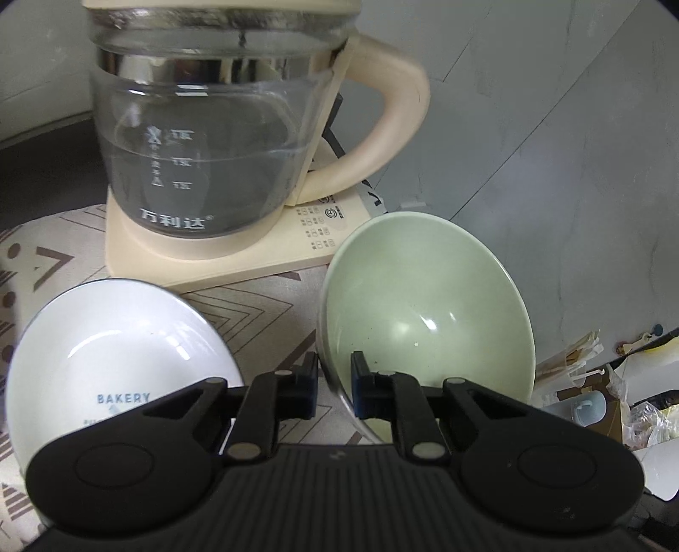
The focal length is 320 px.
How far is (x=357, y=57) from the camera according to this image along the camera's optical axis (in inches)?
5.39

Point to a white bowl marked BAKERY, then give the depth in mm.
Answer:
[115, 361], 173 mm

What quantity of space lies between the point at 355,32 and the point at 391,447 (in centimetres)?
18.0

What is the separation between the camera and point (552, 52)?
35.6 cm

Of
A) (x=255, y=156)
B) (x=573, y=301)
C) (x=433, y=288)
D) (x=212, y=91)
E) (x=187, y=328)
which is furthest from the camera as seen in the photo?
(x=573, y=301)

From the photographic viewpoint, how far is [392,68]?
14.4 cm

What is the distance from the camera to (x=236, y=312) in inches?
8.73

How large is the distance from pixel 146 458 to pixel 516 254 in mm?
877

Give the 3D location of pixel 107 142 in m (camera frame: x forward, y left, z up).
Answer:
(0.125, 0.125, 0.075)

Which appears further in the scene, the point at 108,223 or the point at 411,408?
the point at 108,223

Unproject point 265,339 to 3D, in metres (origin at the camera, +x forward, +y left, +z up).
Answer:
(0.221, 0.052, -0.042)

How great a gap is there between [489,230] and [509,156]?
8.64 inches

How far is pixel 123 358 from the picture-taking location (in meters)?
0.176

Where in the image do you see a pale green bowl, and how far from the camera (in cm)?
(429, 314), 23.2 cm

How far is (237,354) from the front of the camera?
8.20 inches

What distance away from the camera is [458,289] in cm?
22.2

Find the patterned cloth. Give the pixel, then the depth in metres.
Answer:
(255, 306), 0.230 metres

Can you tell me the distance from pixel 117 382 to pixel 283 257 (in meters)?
0.153

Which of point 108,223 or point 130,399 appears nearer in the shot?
point 130,399

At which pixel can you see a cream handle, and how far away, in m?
(409,91), 0.157 m

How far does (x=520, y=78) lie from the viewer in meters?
0.413
